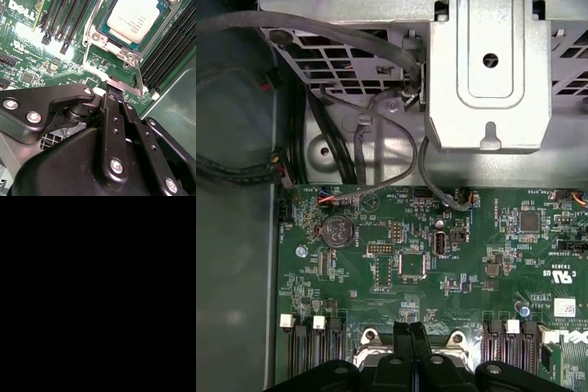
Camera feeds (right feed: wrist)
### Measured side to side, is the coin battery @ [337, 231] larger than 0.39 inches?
yes

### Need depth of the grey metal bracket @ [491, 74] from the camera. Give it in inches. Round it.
about 5 inches

